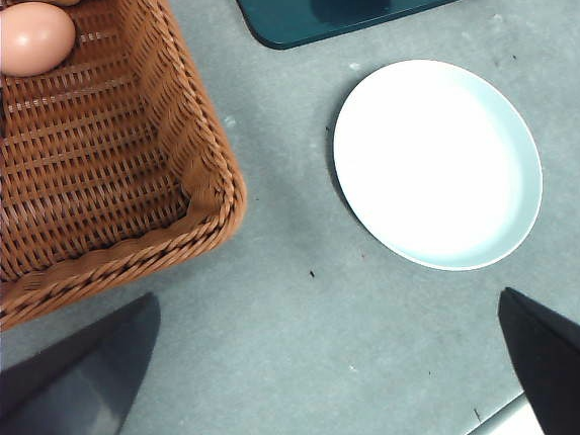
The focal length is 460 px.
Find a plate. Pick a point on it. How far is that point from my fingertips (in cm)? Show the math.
Where the fingertips would meet: at (335, 303), depth ≈ 12.3 cm
Plate: at (439, 169), depth ≈ 39.4 cm
Forward = object depth - fingertip depth = 39.4 - 12.3 = 27.1 cm
Right of the fingertips ≈ 9.2 cm
Down from the fingertips ≈ -5.0 cm
Straight-line distance = √(forward² + right² + down²) = √(27.1² + 9.2² + (-5.0)²) = 29.1 cm
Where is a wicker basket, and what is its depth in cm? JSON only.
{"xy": [122, 182], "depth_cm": 32.7}
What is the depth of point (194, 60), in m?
0.377
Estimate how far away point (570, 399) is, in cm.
9.1
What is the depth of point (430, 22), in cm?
45.2
